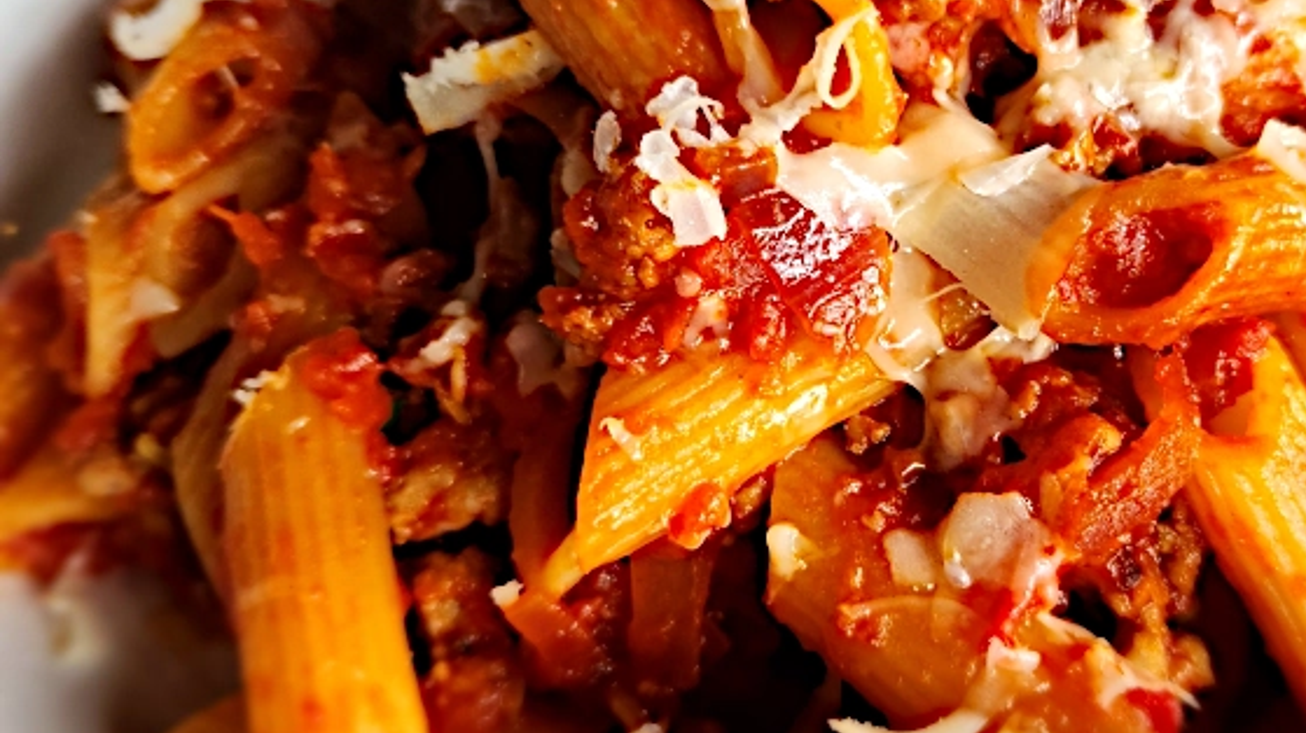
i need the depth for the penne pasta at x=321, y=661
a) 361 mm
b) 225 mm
b

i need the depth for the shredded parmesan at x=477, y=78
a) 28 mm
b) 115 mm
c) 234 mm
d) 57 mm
c

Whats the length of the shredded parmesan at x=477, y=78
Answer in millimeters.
12 mm

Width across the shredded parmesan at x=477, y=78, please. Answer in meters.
0.005 m

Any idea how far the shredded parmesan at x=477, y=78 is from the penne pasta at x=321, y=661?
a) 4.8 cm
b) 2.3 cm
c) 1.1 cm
a

